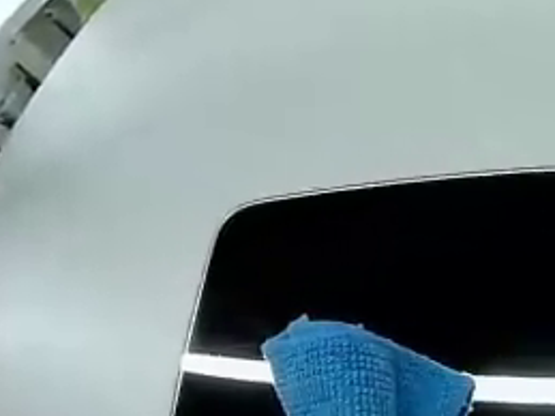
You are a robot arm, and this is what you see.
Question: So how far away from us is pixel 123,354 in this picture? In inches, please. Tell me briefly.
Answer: The z-distance from the camera to pixel 123,354 is 8.7 in.

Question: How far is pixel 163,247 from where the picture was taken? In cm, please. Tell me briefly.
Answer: The estimated depth of pixel 163,247 from the camera is 24.7 cm.

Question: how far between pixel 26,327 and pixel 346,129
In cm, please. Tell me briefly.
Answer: The direct distance between pixel 26,327 and pixel 346,129 works out to 27.3 cm.

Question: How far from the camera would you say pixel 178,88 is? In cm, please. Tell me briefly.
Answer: Along the camera's viewing axis, pixel 178,88 is 35.2 cm out.

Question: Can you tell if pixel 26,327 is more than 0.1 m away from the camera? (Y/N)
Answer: Y

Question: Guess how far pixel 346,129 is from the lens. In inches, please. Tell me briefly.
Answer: The distance from the camera to pixel 346,129 is 8.6 in.

